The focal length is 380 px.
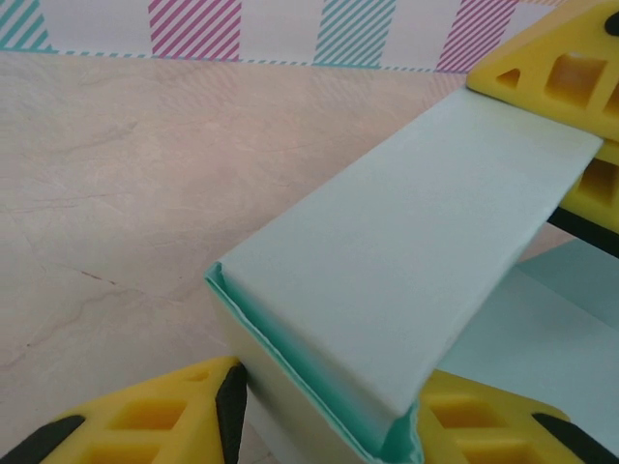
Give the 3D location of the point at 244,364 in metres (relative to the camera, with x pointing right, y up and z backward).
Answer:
(-0.014, -0.030, -0.086)

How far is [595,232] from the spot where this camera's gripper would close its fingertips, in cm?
8.2

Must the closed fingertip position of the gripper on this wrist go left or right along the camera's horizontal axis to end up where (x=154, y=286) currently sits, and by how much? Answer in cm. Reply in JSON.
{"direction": "left", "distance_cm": 7.1}

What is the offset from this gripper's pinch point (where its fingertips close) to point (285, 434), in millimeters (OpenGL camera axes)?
(-5, -15, -1)

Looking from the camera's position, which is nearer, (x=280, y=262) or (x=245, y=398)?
(x=280, y=262)

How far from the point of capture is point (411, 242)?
6.8 centimetres

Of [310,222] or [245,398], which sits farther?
[245,398]

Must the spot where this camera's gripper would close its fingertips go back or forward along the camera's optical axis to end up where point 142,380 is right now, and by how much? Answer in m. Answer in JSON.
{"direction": "forward", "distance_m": 0.053}

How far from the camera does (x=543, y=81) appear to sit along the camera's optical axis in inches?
3.52

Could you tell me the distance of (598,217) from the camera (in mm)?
94

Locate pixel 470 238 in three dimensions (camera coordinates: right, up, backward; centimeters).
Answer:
(3.0, -0.1, -6.8)

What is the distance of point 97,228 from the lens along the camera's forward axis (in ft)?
0.641

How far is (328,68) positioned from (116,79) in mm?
211

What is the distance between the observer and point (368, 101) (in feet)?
1.197

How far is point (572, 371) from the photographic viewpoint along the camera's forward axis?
0.161 metres

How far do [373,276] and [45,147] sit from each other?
0.822 feet

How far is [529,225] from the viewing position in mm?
69

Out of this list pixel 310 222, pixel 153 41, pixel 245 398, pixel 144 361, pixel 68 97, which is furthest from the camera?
pixel 153 41

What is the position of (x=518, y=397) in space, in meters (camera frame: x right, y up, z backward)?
(0.039, -0.030, -0.068)

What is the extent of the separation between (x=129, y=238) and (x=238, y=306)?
14.7 cm

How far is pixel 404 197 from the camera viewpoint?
0.076m

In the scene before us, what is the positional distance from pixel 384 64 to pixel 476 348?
40.1 centimetres

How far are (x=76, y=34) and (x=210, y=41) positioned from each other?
0.397 feet

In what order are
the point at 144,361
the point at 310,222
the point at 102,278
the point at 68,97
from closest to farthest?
the point at 310,222, the point at 144,361, the point at 102,278, the point at 68,97

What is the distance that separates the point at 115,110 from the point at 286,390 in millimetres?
275

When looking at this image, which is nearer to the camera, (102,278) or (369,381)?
(369,381)

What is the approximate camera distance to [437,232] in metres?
0.069
